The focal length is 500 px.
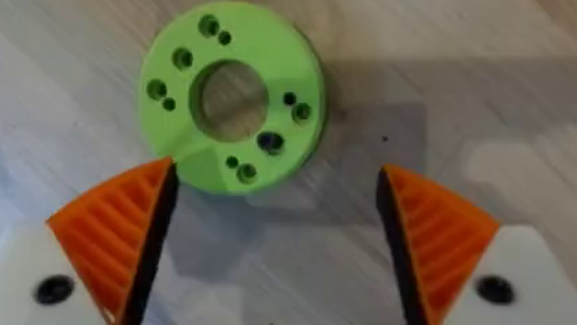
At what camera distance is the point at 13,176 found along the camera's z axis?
26.5 cm

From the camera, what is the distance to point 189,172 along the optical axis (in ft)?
0.78

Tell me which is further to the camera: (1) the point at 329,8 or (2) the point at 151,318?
(2) the point at 151,318

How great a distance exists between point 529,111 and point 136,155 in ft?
0.64

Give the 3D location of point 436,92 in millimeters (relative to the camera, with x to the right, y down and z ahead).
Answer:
(70, -33, 244)

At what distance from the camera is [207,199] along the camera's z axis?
0.26 m

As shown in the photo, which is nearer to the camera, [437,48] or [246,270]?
[437,48]

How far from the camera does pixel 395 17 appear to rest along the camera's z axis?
0.24 m

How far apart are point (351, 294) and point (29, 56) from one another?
0.21 m

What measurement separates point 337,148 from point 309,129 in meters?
0.03

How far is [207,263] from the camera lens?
26.4cm

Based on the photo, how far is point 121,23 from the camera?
249 mm

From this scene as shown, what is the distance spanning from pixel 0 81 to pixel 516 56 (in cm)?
25.7

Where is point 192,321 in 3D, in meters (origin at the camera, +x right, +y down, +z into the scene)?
(-0.052, 0.087, 0.269)

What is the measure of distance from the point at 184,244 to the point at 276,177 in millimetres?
68

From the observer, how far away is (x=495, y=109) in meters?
0.24

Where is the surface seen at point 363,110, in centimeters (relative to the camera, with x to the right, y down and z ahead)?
(3.6, -2.5, 24.8)

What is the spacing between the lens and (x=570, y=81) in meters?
0.24

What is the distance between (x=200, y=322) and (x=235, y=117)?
11.3 cm

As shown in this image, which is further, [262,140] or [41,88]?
[41,88]

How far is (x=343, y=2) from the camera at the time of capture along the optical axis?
0.24 m
